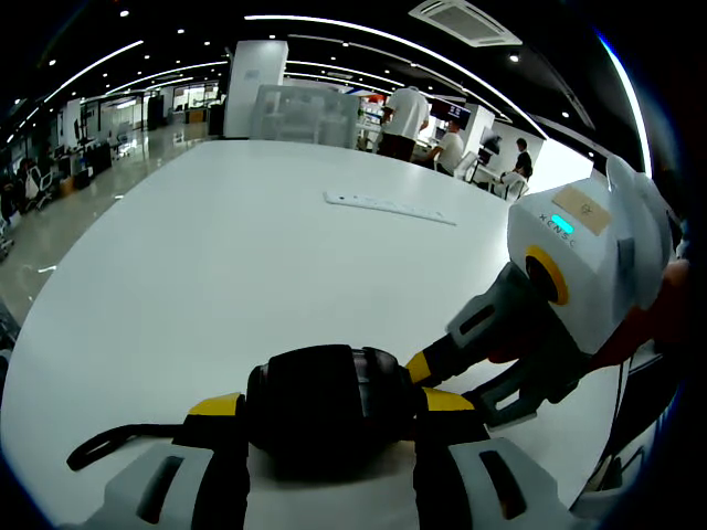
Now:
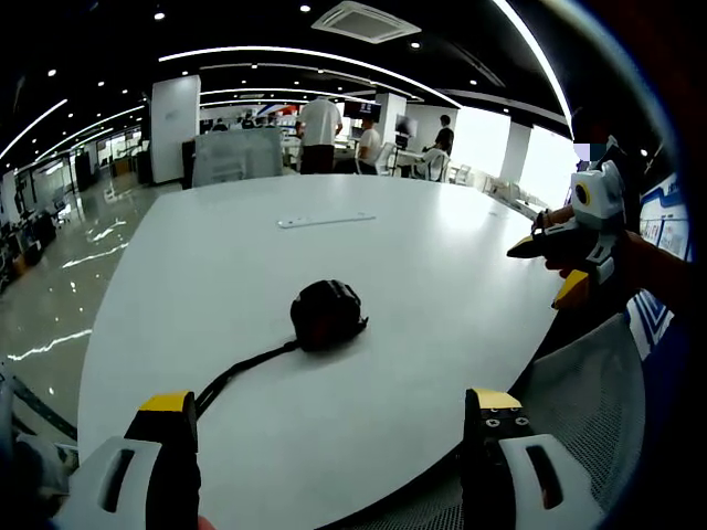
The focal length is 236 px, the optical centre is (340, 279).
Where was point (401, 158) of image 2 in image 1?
[480, 173]
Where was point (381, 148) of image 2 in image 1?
[463, 157]
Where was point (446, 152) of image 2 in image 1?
[526, 180]
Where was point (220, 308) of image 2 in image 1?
[171, 305]
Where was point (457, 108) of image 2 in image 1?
[543, 139]
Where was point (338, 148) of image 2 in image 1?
[419, 145]
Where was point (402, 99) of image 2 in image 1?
[491, 115]
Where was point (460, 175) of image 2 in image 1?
hidden
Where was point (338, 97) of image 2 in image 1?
[427, 97]
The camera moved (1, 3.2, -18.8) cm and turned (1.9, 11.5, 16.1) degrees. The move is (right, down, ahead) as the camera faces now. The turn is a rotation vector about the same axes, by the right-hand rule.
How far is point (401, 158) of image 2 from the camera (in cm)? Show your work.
In image 1: (480, 173)
Lens distortion: too large to triangulate
Depth ≈ 439.2 cm
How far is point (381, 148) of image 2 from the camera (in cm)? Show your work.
In image 1: (463, 157)
Lens distortion: too large to triangulate
Depth ≈ 349.5 cm
